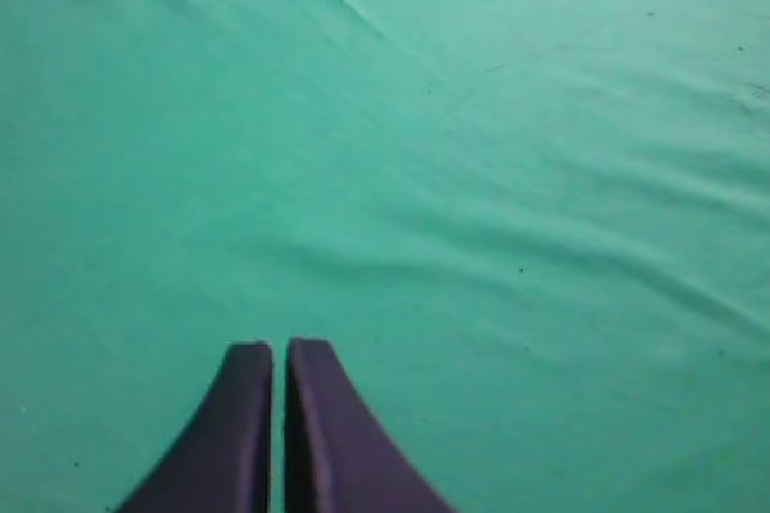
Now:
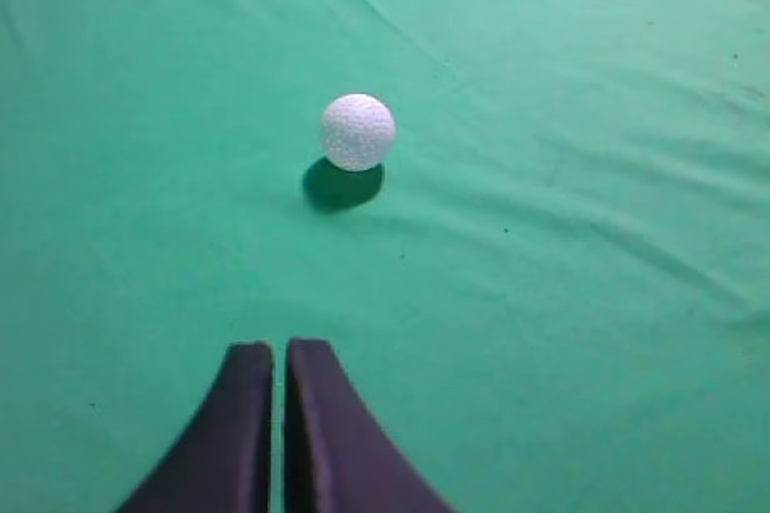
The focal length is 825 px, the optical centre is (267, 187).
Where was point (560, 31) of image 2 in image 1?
[555, 29]
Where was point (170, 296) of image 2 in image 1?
[176, 373]
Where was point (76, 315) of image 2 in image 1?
[78, 403]
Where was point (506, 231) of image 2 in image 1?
[522, 271]
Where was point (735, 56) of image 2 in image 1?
[739, 48]
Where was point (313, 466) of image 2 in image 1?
on the gripper
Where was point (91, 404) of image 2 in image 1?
[105, 508]
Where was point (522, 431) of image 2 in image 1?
[560, 506]
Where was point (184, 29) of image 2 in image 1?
[158, 50]
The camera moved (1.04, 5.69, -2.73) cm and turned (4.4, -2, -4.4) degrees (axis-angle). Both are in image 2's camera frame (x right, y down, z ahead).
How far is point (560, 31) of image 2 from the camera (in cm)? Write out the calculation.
In image 1: (555, 29)
Lens distortion: small
With the camera's turn undone = (555, 29) rotated by (-4.4, 2, 4.4) degrees = (593, 116)
Parallax in y = 116 - 31 = 85 px
Pixels from centre = 116 - 187 = -71 px
Depth = (focal length × move down - pixels from centre × move ahead) / parallax = (825 × 5.69 - (-71) × (-2.73)) / 85 = (4694.25 - 193.83) / 85 = 4500.42 / 85 = 52.9 cm
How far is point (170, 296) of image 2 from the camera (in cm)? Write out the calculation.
In image 1: (176, 373)
Lens distortion: small
With the camera's turn undone = (176, 373) rotated by (-4.4, 2, 4.4) degrees = (187, 433)
Parallax in y = 433 - 296 = 137 px
Pixels from centre = 433 - 187 = 246 px
Depth = (focal length × move down - pixels from centre × move ahead) / parallax = (825 × 5.69 - 246 × (-2.73)) / 137 = (4694.25 - (-671.58)) / 137 = 5365.83 / 137 = 39.2 cm
